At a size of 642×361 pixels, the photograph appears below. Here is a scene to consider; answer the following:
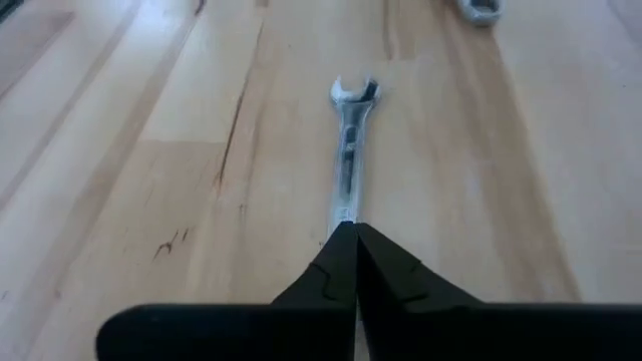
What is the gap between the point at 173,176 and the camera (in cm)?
12.8

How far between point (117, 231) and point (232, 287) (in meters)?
0.049

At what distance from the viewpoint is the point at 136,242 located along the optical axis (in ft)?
0.374

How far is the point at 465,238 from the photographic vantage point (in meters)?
0.109

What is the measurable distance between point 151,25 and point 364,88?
12.6 centimetres

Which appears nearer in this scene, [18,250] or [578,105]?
[18,250]

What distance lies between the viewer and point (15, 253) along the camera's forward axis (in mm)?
114

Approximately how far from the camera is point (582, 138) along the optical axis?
12.7 cm

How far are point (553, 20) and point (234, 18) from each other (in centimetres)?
16.6

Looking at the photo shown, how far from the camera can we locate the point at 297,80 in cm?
15.2

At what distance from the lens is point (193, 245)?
0.112 meters

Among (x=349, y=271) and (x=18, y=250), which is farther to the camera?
(x=18, y=250)

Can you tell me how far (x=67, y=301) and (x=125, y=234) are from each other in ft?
0.085

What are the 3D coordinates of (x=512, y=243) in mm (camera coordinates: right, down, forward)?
(61, 19, 107)

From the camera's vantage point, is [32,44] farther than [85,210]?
Yes

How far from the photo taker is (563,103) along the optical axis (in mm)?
137

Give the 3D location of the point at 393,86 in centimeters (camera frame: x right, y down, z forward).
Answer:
(3.1, -4.3, 14.7)
